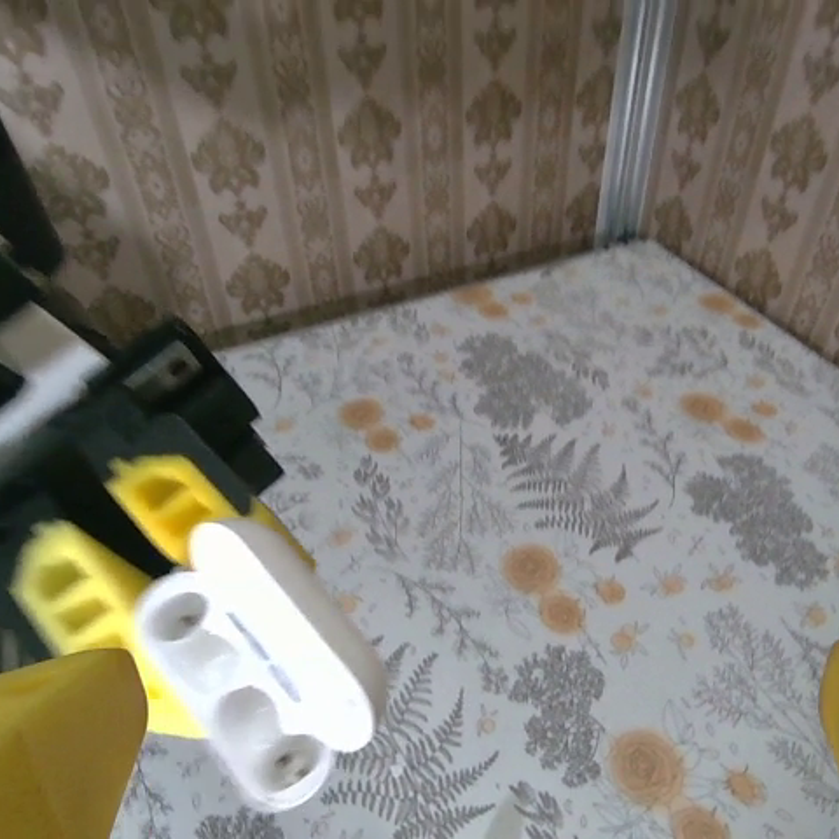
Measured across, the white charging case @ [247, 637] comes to 5.4 cm.
